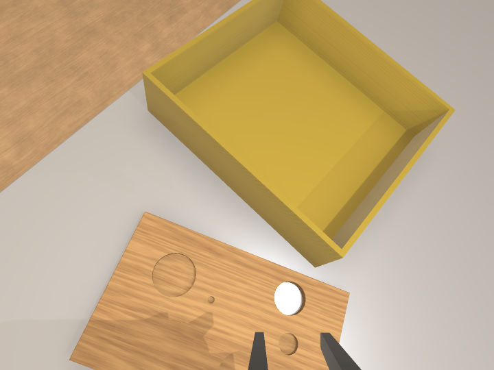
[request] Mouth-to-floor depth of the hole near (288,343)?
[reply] 0.6 centimeters
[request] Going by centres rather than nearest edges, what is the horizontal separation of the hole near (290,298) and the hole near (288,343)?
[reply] 3.9 centimeters
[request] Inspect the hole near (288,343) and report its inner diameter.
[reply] 1.8 centimeters
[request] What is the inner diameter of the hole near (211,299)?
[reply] 0.6 centimeters
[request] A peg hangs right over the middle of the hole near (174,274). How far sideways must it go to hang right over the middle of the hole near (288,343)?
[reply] 11.8 centimeters
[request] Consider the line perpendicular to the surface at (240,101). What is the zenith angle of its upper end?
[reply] 0°
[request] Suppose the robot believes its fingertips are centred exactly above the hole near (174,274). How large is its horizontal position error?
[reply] 7.6 centimeters
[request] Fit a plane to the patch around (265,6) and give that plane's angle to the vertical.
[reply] 0°
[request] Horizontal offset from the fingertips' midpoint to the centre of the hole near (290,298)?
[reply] 5.3 centimeters
